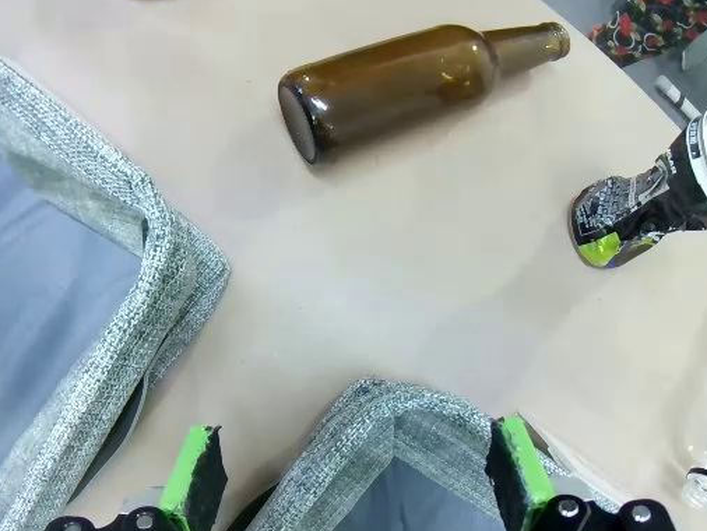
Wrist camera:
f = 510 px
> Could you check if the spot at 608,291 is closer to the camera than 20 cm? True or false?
False.
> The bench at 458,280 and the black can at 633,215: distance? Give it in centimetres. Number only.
10.8
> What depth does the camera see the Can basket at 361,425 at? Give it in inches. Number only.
6.9
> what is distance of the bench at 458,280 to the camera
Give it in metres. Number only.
0.283
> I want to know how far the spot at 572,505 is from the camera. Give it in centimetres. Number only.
9.4
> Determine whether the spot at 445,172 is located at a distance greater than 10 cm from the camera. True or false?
True.
